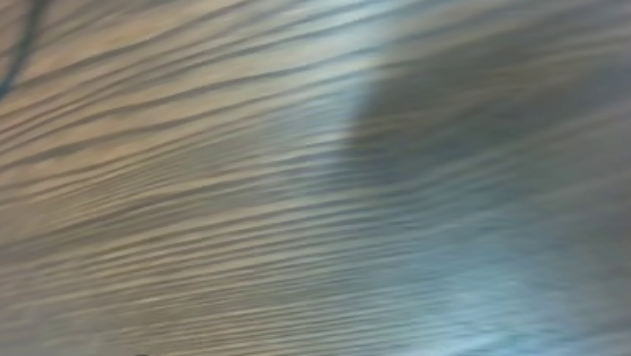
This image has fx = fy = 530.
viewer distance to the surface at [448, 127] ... 188 mm
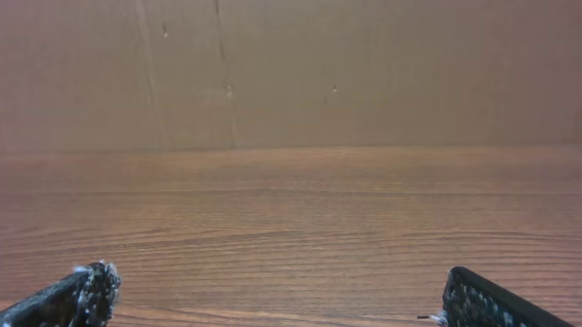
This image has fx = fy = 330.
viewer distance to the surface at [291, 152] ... 621 mm
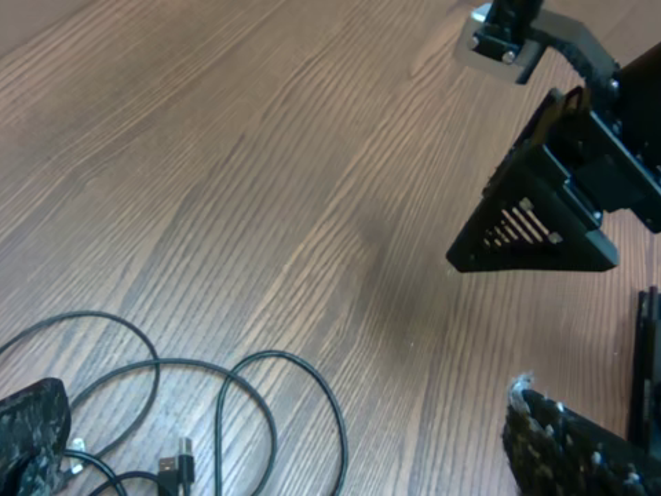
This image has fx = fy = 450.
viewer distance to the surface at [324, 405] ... 377 mm
